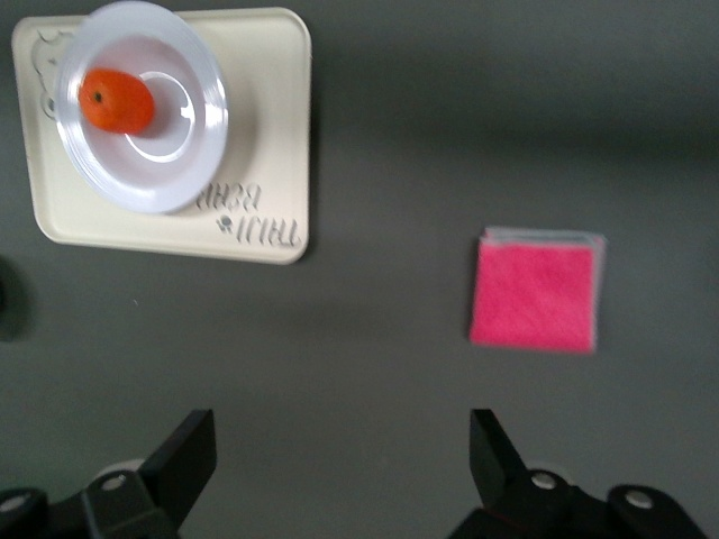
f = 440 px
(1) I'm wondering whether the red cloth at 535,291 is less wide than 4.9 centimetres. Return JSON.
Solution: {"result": false}
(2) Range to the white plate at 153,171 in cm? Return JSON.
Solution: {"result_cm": 52.6}
